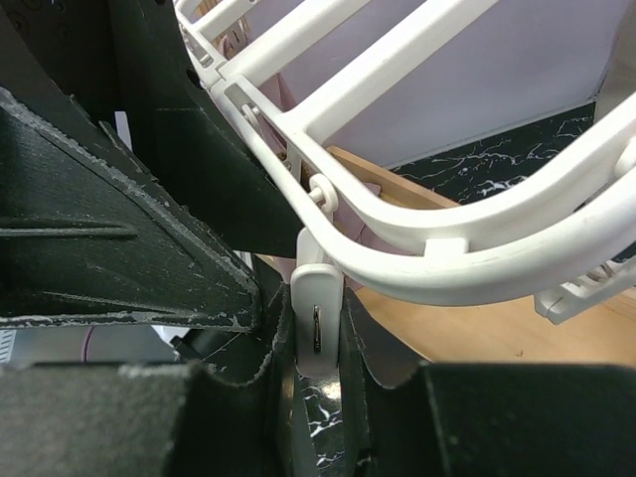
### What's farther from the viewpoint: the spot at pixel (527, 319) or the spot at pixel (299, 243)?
spot at pixel (527, 319)

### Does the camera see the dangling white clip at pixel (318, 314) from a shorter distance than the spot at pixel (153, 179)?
No.

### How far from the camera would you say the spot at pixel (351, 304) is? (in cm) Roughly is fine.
12

